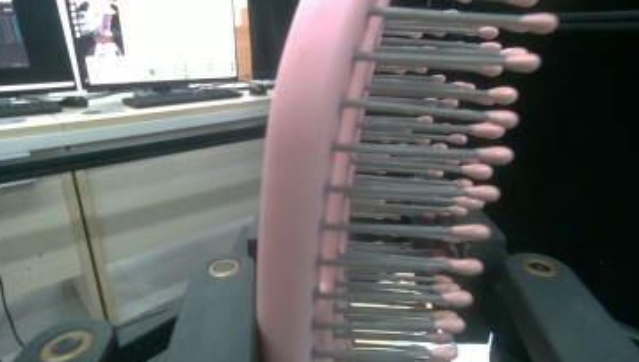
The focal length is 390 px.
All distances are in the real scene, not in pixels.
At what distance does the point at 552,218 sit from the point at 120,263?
1463 mm

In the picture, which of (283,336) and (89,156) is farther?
(89,156)

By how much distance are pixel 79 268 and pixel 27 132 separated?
0.465 m

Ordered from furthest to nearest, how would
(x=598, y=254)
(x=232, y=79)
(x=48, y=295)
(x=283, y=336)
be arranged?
1. (x=232, y=79)
2. (x=48, y=295)
3. (x=598, y=254)
4. (x=283, y=336)

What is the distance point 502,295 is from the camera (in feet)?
0.234

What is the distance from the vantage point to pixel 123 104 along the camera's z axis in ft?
4.415

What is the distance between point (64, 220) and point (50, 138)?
0.917ft

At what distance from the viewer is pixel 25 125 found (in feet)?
3.362

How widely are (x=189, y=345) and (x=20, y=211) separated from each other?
1.307 meters

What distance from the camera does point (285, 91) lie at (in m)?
0.058

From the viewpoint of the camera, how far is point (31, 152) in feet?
3.281

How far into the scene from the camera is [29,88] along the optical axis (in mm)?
1301

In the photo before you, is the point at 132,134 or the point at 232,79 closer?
the point at 132,134

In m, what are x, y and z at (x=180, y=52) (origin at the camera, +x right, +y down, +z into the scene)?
(-0.549, -0.508, 1.532)

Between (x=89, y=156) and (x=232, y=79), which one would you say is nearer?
(x=89, y=156)

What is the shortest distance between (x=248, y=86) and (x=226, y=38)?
224 mm

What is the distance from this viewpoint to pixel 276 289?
0.197ft

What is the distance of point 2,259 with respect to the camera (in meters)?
1.079

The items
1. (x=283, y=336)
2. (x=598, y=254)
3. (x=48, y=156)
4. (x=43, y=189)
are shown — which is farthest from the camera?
(x=43, y=189)

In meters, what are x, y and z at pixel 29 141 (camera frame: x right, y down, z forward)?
(-0.744, -0.101, 0.991)

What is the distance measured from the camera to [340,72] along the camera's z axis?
57mm

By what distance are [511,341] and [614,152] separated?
3.473 feet

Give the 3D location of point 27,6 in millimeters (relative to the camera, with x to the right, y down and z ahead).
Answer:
(-934, -559, 1237)
